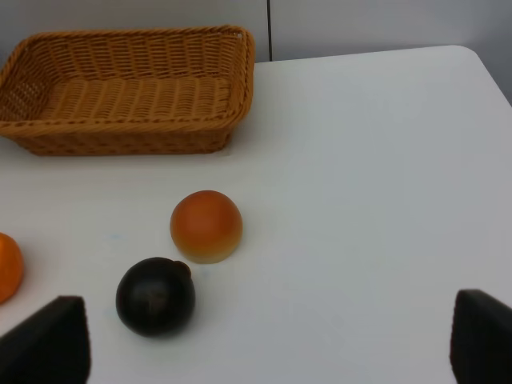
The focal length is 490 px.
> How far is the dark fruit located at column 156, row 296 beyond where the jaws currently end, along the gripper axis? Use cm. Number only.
21.4
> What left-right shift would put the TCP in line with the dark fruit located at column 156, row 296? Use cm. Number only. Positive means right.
-7.3
